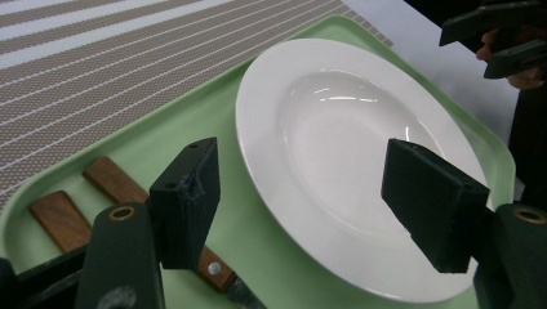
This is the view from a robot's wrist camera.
- Compare the depth of the surface at (32, 142) and the plate at (348, 148); which is closer to the camera? Return JSON.
- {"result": "surface at (32, 142)"}
- What's the camera depth reading for the surface at (458, 205) (cm)? Return JSON.
- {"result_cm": 7.1}
- Estimate the real-world distance between the surface at (36, 231) and the plate at (348, 148). [cm] Return JSON.
- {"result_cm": 21.3}
- Distance from the surface at (418, 148) to the surface at (243, 219) (cm)? Return JSON.
- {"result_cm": 11.5}
